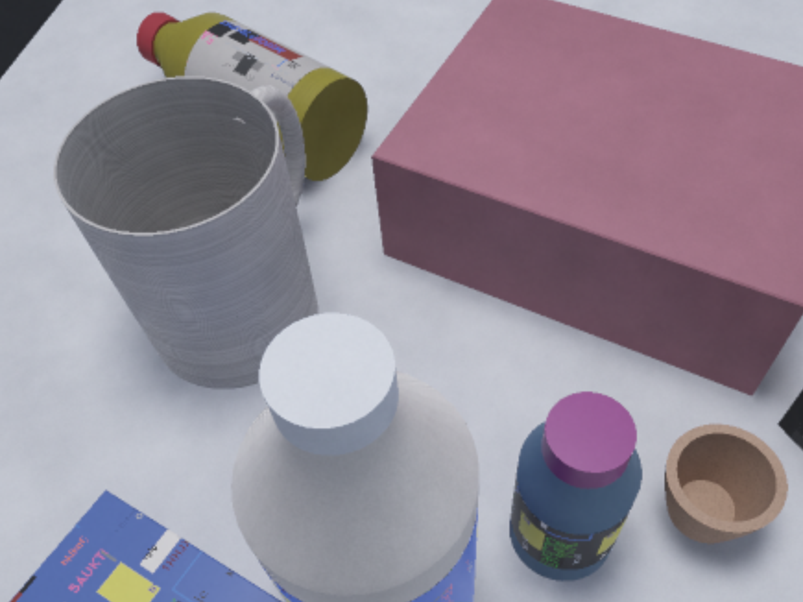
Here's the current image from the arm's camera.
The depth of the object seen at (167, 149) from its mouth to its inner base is 10.8 centimeters.
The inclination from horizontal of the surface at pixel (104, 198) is 89°.
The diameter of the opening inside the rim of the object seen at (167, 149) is 8.6 centimeters.
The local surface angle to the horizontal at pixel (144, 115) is 90°.
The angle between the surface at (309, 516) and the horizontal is 59°.
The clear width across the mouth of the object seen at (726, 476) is 3.8 centimeters.
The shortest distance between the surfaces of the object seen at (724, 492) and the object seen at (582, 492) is 1.7 centimeters.
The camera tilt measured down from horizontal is 53°.
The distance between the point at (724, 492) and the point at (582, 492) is 10.9 centimeters.
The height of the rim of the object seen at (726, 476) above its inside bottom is 3.1 centimeters.
